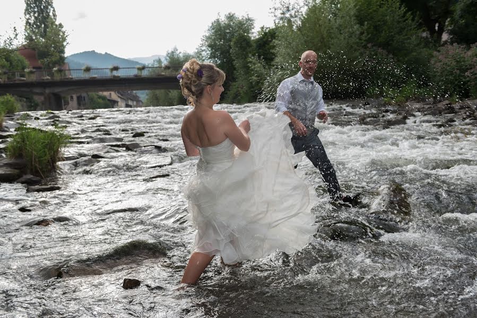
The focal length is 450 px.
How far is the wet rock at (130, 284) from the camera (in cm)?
390.8
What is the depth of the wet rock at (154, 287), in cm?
385.7
